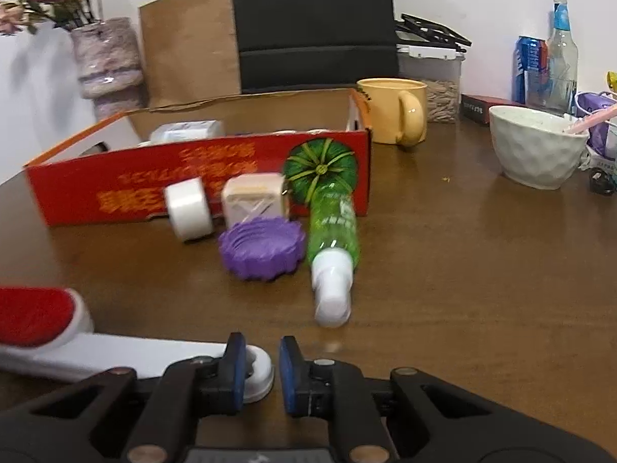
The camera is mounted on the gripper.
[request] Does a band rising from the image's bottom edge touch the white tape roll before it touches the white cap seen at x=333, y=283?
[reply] no
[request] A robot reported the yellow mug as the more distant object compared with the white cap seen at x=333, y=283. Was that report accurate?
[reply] yes
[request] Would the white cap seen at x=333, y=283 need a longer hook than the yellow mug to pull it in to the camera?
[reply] no
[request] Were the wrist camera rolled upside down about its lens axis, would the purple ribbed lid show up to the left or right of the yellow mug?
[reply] right
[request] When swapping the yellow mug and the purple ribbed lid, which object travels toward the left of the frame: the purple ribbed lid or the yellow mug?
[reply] the yellow mug
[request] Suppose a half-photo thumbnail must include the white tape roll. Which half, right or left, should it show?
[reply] left
